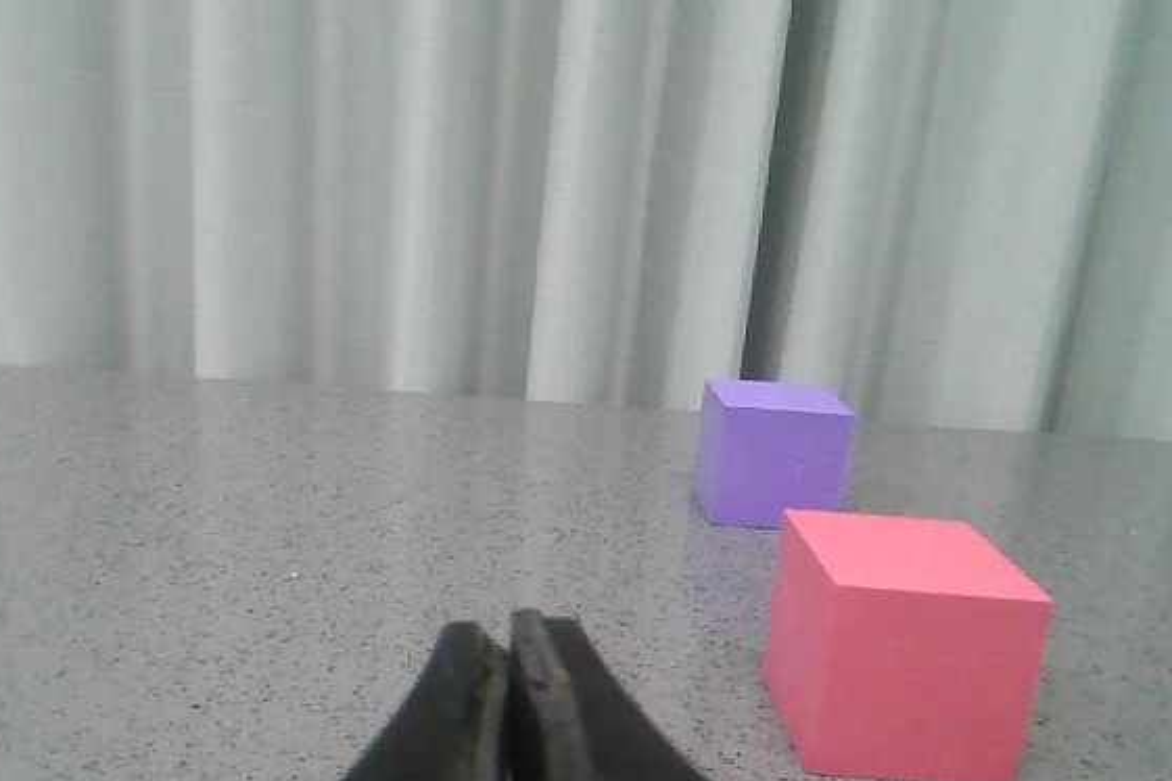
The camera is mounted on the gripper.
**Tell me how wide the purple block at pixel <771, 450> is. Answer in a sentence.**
A grasp on the purple block at pixel <771, 450> requires a jaw opening of about 3.0 inches.

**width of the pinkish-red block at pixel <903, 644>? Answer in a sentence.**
From the image, the width of the pinkish-red block at pixel <903, 644> is estimated at 3.3 inches.

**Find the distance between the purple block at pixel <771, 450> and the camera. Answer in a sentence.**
The distance from the camera to the purple block at pixel <771, 450> is 18.8 inches.

